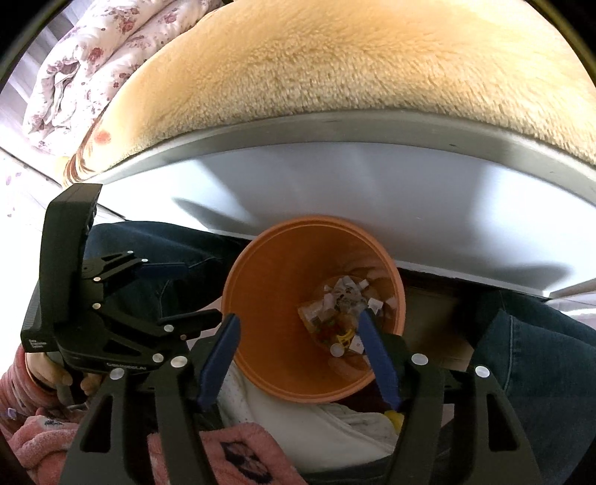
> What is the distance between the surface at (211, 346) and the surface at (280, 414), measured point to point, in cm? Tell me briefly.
The surface at (211, 346) and the surface at (280, 414) are 22.8 cm apart.
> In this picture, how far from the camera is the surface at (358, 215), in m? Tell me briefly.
In this image, the depth of the surface at (358, 215) is roughly 0.267 m.
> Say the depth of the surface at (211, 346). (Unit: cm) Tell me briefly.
Measured from the camera, the surface at (211, 346) is 8.4 cm away.
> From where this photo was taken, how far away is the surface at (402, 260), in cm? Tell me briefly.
The range from the camera to the surface at (402, 260) is 37.4 cm.
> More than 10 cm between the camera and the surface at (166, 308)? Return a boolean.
true
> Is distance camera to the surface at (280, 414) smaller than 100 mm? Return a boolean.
false
